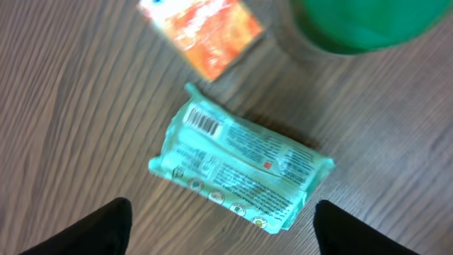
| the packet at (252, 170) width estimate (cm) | 6.6 |
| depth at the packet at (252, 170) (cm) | 17.3 |
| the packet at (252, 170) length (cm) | 12.1 |
